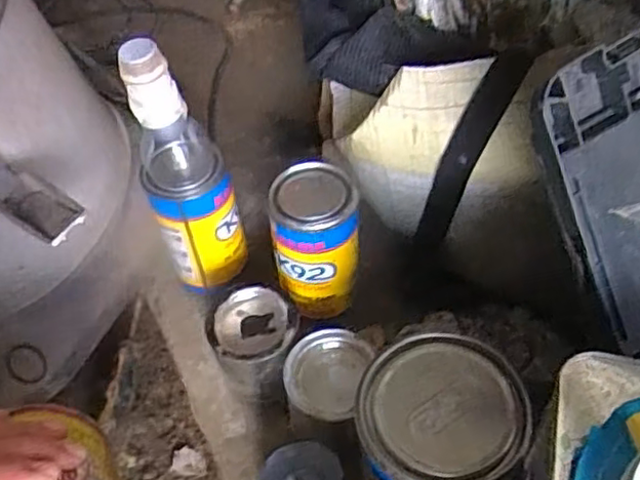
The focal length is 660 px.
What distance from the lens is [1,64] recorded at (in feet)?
1.493

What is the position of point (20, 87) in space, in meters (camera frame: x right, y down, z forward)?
(-0.213, -0.108, 0.473)

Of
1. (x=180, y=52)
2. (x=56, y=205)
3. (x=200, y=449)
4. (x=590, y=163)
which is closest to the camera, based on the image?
(x=590, y=163)

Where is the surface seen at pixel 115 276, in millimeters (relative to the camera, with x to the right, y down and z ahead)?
(-194, 34, 629)

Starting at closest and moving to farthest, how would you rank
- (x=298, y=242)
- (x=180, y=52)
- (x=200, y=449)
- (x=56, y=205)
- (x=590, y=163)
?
(x=590, y=163), (x=56, y=205), (x=298, y=242), (x=200, y=449), (x=180, y=52)

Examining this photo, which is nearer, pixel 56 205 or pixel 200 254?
pixel 56 205

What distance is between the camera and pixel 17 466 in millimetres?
316

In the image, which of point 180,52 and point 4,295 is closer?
point 4,295

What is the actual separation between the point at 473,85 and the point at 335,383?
0.243m

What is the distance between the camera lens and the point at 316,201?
1.690 feet

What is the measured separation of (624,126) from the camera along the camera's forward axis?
33.6cm

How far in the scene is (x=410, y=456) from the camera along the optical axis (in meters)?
0.383

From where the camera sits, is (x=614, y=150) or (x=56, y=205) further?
(x=56, y=205)

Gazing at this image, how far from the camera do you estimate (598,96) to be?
345 millimetres

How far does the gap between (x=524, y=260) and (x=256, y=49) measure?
49.8cm

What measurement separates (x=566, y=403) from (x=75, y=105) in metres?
0.443

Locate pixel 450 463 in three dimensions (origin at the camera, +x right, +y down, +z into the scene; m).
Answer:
(0.074, 0.127, 0.378)

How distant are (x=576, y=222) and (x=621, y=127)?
5.2cm

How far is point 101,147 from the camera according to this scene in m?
0.577

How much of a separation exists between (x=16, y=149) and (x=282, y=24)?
1.738ft

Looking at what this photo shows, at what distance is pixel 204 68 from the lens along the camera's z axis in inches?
34.53

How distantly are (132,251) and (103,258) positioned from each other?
4.1cm

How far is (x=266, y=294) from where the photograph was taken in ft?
1.775
